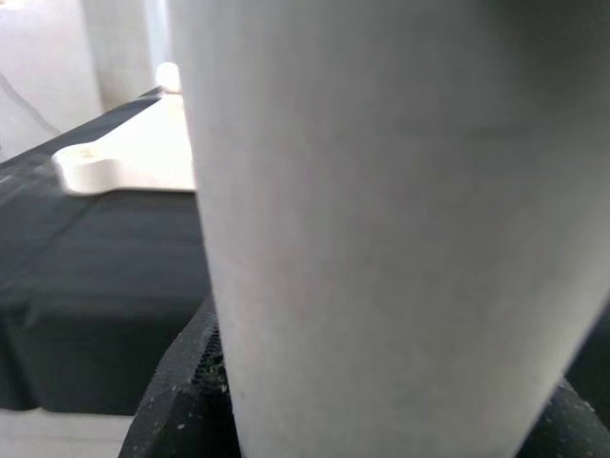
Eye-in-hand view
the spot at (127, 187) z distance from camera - 14.4in.
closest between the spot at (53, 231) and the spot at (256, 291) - The spot at (256, 291).
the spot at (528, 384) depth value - 2.4in.
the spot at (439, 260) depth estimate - 2.1in.
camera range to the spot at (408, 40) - 1.8in.
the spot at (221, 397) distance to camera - 2.5in.
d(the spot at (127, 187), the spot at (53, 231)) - 3.0in.
